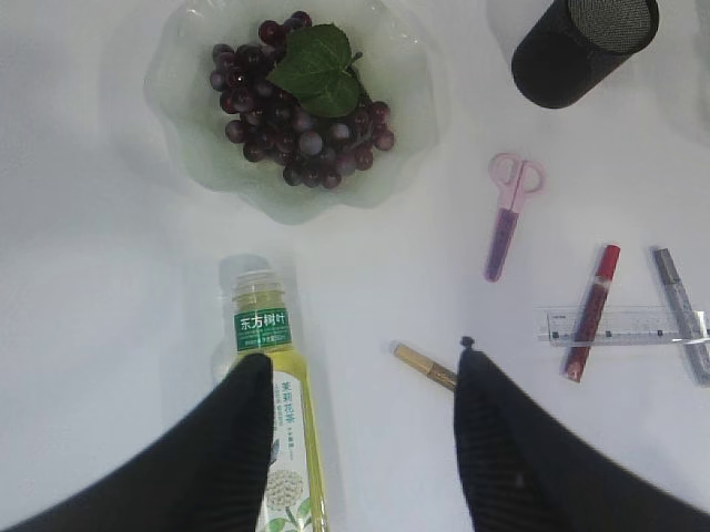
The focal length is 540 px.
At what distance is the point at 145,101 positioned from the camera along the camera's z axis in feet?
1.546

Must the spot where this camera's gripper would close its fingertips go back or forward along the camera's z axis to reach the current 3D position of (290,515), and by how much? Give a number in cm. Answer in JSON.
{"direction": "forward", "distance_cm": 24.9}

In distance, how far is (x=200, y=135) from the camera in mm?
444

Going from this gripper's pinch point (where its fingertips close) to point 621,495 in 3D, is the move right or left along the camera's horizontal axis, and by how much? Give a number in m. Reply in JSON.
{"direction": "right", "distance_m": 0.031}

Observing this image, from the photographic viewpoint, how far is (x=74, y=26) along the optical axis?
47.4 cm

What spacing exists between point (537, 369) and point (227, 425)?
17.30 inches

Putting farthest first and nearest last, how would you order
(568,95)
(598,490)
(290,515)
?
(568,95)
(290,515)
(598,490)

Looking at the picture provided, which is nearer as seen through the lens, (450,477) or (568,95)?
(450,477)

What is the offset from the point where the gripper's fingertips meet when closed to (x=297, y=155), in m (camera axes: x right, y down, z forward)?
(-0.049, -0.107, 0.323)

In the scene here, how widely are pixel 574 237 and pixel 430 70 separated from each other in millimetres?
207

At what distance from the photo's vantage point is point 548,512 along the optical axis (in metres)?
0.069

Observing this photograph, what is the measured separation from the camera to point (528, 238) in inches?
19.80

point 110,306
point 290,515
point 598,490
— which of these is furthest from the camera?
point 110,306

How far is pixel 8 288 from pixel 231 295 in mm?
168

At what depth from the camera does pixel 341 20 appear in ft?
1.544

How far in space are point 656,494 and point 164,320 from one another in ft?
1.369

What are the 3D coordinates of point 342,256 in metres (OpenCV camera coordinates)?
(-0.012, 0.007, 0.472)

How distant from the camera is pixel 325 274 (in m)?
0.467

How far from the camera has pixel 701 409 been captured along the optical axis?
49.7 cm

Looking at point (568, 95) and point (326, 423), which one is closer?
point (326, 423)

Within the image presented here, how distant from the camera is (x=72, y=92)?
18.23 inches

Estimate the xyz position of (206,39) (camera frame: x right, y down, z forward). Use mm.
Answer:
(-122, -171, 449)

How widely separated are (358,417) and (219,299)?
15.0 cm

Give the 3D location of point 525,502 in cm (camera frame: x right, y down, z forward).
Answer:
(2.4, 3.6, 7.9)

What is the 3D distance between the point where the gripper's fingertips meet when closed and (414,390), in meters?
0.353

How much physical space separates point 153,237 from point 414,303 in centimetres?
22.6

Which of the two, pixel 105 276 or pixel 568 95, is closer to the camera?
pixel 105 276
